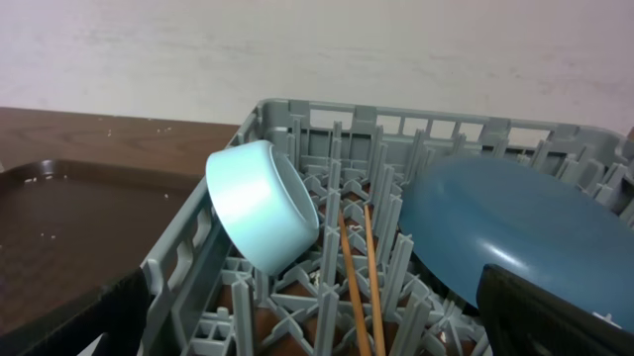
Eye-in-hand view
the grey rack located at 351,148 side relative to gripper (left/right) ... right
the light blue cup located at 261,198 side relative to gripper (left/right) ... left
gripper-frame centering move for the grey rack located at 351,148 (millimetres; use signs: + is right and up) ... [53, -91]
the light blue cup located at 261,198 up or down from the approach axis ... down
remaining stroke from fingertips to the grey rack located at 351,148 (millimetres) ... 384
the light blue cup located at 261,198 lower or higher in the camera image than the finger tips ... higher
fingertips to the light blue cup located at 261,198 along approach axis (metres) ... 0.13
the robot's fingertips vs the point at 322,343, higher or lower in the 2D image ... higher
